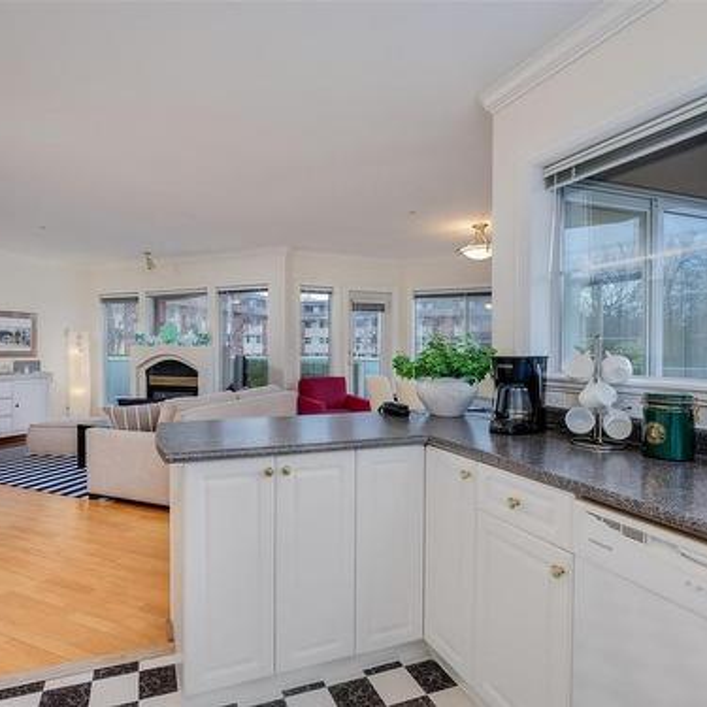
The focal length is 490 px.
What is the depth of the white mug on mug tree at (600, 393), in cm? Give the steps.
Edge pixels: (578, 394), (617, 394)
Real size ~ 13.8 cm
Size in pixels = 617 - 578 = 39 px
Distance from the camera = focal length * real size / size in pixels = 490 * 13.8 / 39 = 173.4 cm
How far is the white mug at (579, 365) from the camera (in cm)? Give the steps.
Edge pixels: (564, 367), (595, 367)
Real size ~ 11.8 cm
Size in pixels = 595 - 564 = 31 px
Distance from the camera = focal length * real size / size in pixels = 490 * 11.8 / 31 = 186.5 cm
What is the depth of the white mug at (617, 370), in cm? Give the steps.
Edge pixels: (601, 368), (633, 368)
Real size ~ 11.5 cm
Size in pixels = 633 - 601 = 32 px
Distance from the camera = focal length * real size / size in pixels = 490 * 11.5 / 32 = 176.1 cm
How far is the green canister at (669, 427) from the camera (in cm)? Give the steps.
Edge pixels: (669, 392), (669, 461)
Real size ~ 21.6 cm
Size in pixels = 461 - 392 = 69 px
Distance from the camera = focal length * real size / size in pixels = 490 * 21.6 / 69 = 153.4 cm
